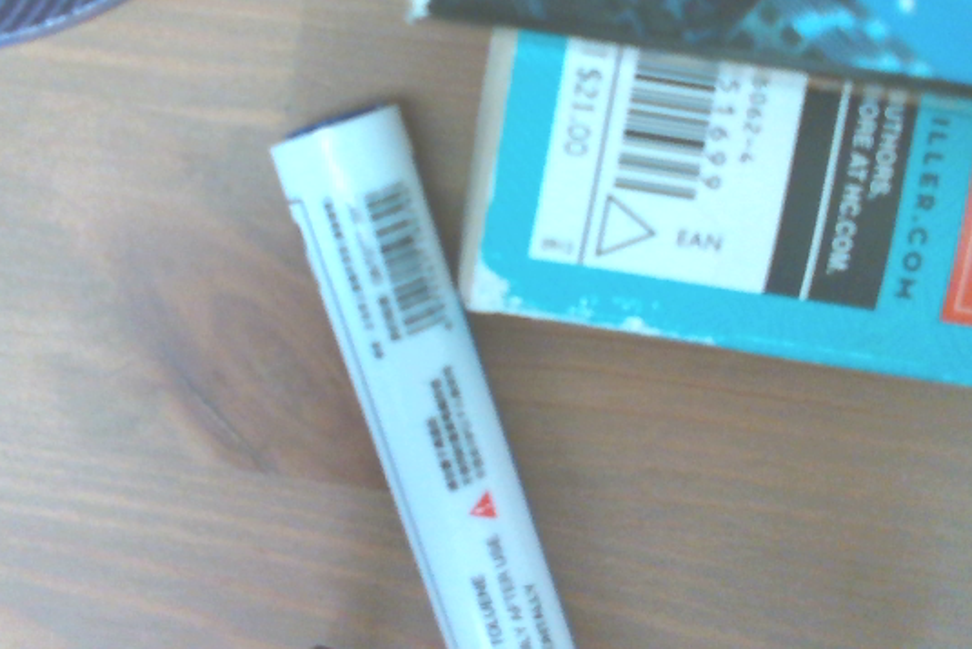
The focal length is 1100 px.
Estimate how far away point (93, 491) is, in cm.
14.9
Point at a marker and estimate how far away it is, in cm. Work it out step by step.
Location: (420, 395)
Edge pixels: (364, 412), (484, 373)
Apparent size = √((484 - 364)² + (412 - 373)²) = 126 px
Actual size ≈ 1.6 cm
Depth = focal length × actual size / apparent size = 1100 × 1.6 / 126 = 14.0 cm
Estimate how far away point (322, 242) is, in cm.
13.2
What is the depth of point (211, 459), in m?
0.149
